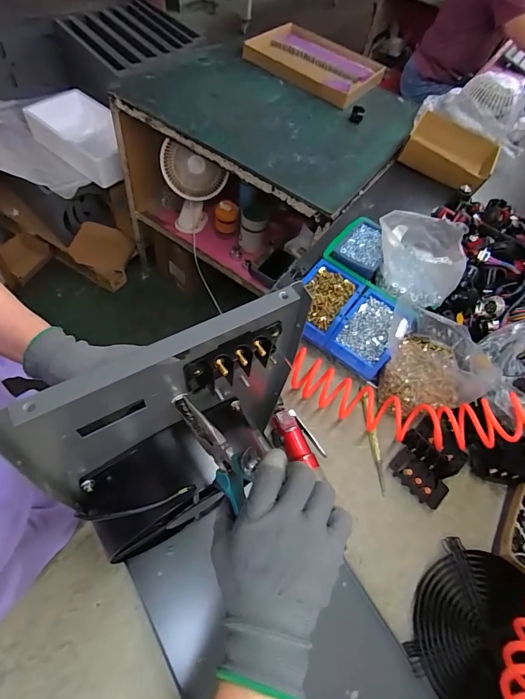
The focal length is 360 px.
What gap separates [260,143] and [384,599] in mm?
1056

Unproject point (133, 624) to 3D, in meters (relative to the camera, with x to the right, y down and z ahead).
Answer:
(-0.164, 0.350, 0.461)

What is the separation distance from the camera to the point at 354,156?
1.016 metres

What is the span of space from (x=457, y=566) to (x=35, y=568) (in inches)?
21.83

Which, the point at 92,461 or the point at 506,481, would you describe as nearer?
the point at 92,461

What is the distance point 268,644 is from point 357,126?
1283 millimetres

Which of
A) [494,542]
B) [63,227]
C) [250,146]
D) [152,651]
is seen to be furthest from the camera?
[63,227]

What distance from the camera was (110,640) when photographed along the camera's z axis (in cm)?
45.1

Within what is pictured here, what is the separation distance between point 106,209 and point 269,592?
5.330 ft

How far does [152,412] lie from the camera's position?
1.074ft

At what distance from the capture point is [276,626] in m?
0.240

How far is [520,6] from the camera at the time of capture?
136.2 centimetres

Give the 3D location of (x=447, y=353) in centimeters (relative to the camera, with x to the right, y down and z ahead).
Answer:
(33.7, 0.8, 66.3)

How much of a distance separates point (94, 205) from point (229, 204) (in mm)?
648

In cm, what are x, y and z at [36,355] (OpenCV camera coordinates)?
(-19.2, 0.5, 30.8)

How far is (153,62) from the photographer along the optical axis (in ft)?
4.477

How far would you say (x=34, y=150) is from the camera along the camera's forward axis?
4.597ft

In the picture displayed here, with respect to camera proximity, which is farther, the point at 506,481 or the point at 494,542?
the point at 506,481

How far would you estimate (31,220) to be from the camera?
61.06 inches

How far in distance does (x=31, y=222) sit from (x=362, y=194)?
4.517ft

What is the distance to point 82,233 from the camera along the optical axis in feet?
4.992

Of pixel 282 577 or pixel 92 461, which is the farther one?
pixel 92 461

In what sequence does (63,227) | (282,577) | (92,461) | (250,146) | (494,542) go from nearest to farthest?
(282,577), (92,461), (494,542), (250,146), (63,227)
